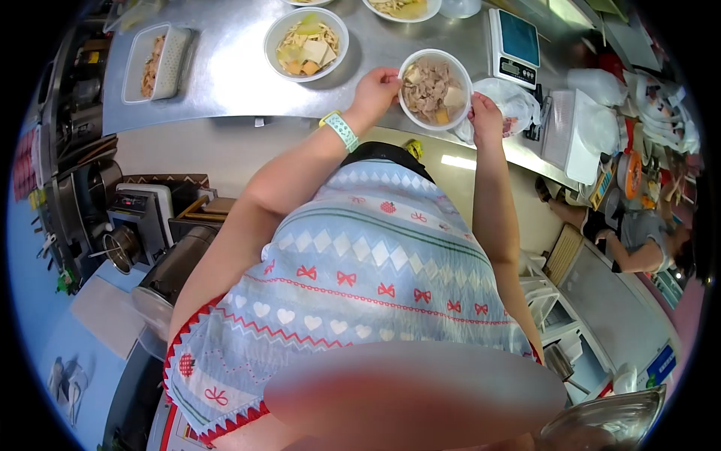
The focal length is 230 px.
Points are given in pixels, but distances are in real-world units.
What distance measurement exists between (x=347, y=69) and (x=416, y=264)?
43.1 centimetres

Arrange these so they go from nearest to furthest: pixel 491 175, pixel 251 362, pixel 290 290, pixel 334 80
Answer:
pixel 251 362 < pixel 290 290 < pixel 491 175 < pixel 334 80

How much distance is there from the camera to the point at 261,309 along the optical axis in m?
0.16

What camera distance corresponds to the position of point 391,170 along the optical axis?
1.276ft

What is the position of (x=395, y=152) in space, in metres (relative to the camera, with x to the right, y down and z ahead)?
(0.076, -0.155, 0.457)

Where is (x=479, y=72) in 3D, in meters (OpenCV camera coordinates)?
(0.288, -0.369, 0.401)

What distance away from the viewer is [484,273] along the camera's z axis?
0.23 metres

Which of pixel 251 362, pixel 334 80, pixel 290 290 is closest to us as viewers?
pixel 251 362

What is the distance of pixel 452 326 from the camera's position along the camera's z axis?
0.19 meters

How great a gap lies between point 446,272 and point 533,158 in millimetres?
606

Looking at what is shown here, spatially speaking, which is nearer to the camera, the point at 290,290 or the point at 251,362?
the point at 251,362

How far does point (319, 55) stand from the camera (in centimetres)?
35.2

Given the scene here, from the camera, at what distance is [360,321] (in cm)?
18.1

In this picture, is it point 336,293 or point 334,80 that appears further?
point 334,80

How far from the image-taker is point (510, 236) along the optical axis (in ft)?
1.13

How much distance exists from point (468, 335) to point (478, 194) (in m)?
0.29

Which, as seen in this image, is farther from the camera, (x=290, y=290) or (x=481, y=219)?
(x=481, y=219)

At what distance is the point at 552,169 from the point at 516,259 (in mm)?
476

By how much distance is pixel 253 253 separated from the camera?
0.23 meters

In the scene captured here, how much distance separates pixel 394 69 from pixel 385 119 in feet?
0.44

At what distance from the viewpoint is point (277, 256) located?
197mm

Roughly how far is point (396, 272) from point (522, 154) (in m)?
0.62

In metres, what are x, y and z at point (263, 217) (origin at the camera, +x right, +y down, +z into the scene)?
(-0.124, -0.013, 0.285)
